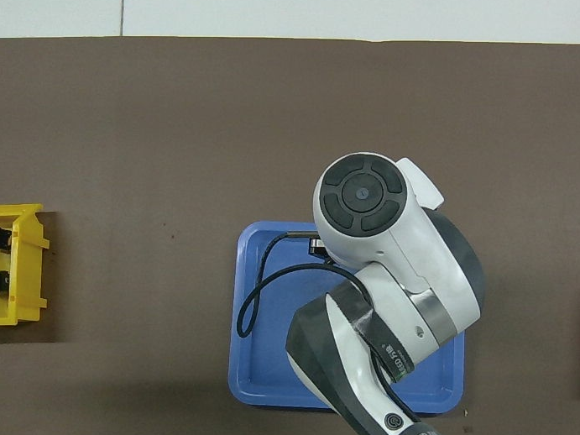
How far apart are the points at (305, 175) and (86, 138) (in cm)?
33.8
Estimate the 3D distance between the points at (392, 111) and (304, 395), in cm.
45.0
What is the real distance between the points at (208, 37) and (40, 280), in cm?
44.8
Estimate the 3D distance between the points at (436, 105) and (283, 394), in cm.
49.4
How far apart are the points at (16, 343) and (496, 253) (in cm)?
72.3
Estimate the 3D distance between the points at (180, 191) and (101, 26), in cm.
29.6
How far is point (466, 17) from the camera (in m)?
0.908
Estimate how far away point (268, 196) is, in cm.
87.9
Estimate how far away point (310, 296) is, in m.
0.852
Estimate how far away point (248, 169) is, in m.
0.881
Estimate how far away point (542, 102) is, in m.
0.891
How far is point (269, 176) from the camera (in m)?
0.880
